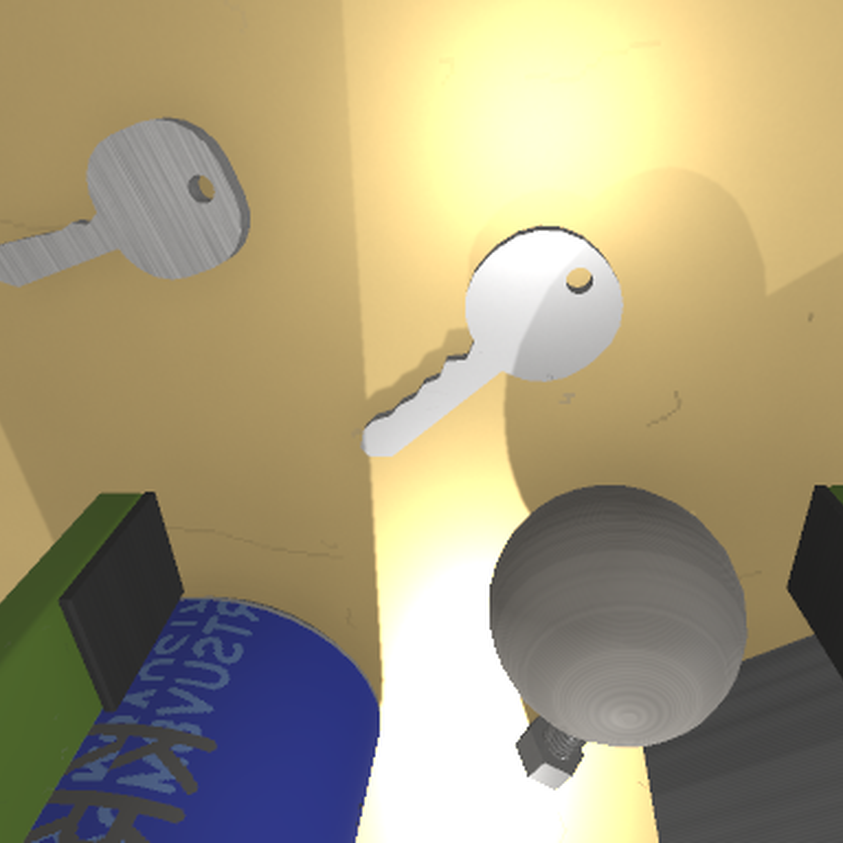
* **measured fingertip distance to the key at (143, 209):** 73 mm
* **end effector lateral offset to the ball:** Right 18 mm
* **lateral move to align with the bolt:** Right 16 mm
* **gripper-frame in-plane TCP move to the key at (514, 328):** Right 5 mm, then up 33 mm
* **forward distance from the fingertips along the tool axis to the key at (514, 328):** 11 mm
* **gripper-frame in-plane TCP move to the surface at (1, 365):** Left 87 mm, then up 21 mm
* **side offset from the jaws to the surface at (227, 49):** Left 36 mm
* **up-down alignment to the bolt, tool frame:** Down 61 mm
